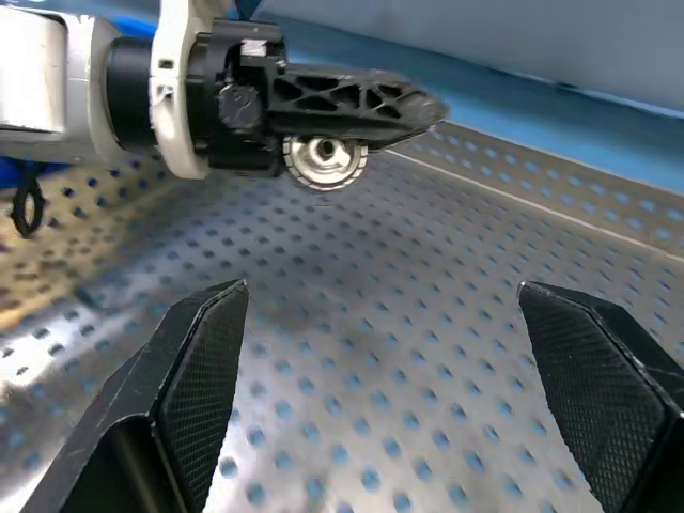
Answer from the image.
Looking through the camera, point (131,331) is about 21 centimetres away.
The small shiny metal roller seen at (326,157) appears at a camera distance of 17 centimetres.
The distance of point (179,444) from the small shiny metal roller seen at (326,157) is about 13 centimetres.
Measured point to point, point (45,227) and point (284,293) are 15 centimetres apart.
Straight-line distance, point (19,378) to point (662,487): 23 centimetres.
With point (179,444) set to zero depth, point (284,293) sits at 17 centimetres.
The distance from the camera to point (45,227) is 24 centimetres.
